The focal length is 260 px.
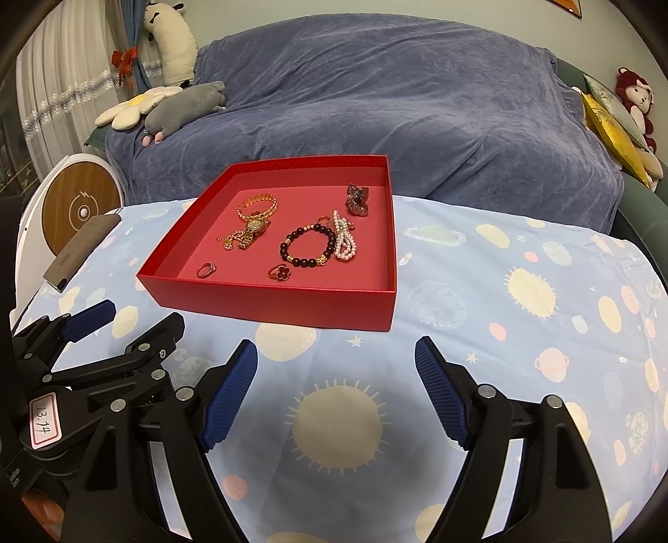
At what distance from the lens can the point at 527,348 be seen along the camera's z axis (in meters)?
0.169

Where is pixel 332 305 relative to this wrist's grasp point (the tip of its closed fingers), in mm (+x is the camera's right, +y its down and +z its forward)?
(-2, -12, 50)

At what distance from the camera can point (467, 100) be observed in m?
0.748

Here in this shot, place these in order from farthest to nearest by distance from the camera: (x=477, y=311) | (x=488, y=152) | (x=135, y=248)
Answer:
(x=488, y=152) > (x=135, y=248) > (x=477, y=311)

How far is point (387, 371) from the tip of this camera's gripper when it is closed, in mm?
70

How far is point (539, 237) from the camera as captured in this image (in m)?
0.265

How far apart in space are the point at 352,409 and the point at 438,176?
26.88 inches

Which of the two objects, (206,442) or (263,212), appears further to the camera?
(263,212)

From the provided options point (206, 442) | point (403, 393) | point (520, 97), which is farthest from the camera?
point (520, 97)

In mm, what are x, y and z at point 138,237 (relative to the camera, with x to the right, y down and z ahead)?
(-323, -56, 332)

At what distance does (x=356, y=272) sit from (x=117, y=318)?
28.6 cm

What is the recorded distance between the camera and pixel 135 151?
824mm

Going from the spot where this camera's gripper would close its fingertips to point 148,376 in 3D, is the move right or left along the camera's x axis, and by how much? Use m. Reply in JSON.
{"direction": "left", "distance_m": 0.078}

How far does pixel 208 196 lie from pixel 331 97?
2.717ft

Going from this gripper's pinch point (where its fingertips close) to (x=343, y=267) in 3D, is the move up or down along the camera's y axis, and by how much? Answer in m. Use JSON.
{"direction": "up", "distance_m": 0.040}

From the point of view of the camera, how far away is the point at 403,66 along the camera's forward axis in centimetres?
78.6

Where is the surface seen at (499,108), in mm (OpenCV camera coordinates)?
(655, -642, 705)

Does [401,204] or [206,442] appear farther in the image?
[401,204]

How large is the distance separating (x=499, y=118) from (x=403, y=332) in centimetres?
92.3

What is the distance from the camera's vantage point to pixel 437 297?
0.215 m

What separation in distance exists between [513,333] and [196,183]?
3.315ft

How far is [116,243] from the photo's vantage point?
33.1 cm

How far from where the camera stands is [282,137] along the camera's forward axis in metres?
0.701

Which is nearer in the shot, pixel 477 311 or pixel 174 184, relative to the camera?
pixel 477 311

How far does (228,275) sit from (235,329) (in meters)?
0.070

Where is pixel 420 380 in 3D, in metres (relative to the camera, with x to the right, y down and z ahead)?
(0.062, 0.079, 0.167)

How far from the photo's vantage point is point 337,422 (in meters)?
0.153
